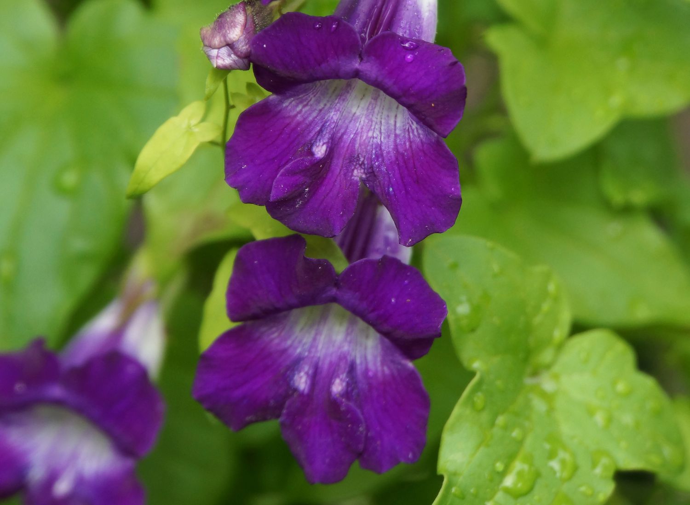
Taking its longest dimension, the flower petal at (391, 407) measures about 1.7cm.
Tip to tip, the purple petal at (342, 154) measures about 3.0cm.
The true width of the purple flower at (324, 357) is 3.3cm.
The depth at the purple petal at (342, 154) is 14.0cm.
The real-world distance between the flower petal at (391, 407) and the small green leaflet at (217, 304) is approximately 3.2cm.
